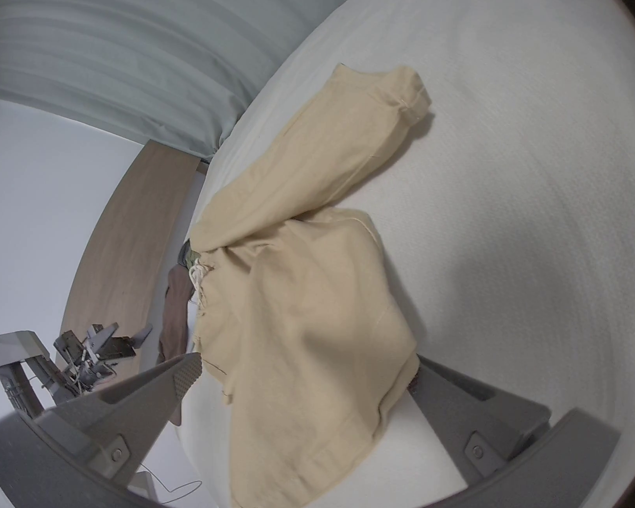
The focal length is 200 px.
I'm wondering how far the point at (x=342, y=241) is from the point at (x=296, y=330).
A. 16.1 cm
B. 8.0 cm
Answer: B. 8.0 cm
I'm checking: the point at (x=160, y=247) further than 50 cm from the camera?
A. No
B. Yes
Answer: B. Yes
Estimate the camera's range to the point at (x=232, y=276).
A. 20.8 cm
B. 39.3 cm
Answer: A. 20.8 cm
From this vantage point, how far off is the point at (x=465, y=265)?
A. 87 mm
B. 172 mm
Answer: A. 87 mm
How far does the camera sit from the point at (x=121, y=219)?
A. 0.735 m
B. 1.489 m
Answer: A. 0.735 m
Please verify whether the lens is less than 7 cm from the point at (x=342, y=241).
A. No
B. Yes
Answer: A. No
